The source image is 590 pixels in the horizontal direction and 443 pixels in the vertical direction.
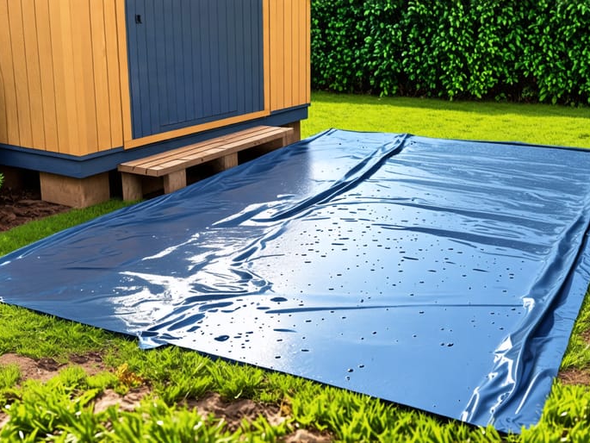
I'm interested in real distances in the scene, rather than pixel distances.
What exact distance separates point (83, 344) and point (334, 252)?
5.31 ft

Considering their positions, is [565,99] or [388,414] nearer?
[388,414]

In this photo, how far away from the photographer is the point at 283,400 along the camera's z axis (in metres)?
2.73

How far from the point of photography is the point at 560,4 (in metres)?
9.20

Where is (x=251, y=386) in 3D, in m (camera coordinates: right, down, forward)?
(-0.16, 0.62, 2.80)

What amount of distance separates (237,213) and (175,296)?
58.4 inches

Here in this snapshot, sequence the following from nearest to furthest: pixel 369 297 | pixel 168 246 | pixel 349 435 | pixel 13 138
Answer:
pixel 349 435
pixel 369 297
pixel 168 246
pixel 13 138

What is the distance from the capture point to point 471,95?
1027 centimetres

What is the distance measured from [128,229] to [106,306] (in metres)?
1.24

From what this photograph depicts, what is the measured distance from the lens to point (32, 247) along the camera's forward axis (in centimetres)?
431

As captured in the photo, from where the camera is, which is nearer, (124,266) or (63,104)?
(124,266)

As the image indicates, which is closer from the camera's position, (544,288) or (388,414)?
(388,414)

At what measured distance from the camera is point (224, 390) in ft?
9.05

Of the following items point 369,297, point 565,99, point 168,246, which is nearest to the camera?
point 369,297

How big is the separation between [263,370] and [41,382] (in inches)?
33.3

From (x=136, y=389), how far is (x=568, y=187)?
13.1ft

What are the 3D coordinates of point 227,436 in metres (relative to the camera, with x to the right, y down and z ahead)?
(-0.22, 0.69, 2.41)

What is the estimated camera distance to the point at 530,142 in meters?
7.39

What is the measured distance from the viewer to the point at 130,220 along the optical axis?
16.0 feet

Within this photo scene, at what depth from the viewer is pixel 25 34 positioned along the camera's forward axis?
504cm

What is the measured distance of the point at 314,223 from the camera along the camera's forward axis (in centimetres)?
482

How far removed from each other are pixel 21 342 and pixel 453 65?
798 cm

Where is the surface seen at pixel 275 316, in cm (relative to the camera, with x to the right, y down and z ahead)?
(-9, 43, 339)
